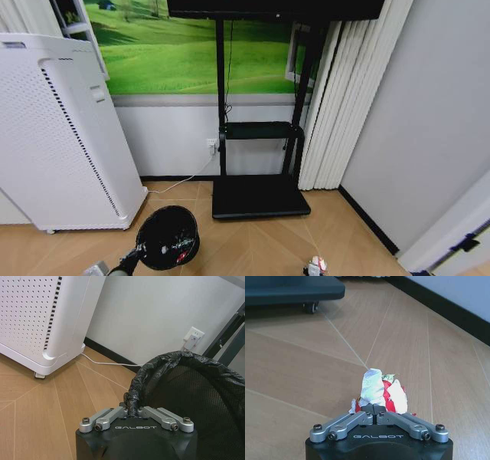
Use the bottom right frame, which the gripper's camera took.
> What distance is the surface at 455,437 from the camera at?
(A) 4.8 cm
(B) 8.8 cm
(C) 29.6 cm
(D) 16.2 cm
C
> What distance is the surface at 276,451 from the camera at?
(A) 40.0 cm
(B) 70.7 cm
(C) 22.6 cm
C
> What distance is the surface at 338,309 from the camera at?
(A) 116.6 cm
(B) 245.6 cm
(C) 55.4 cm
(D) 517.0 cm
C
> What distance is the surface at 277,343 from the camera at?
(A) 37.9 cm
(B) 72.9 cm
A
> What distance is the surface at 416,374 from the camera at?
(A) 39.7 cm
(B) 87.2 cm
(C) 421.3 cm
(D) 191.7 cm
A
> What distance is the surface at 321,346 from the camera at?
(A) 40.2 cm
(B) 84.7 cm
A
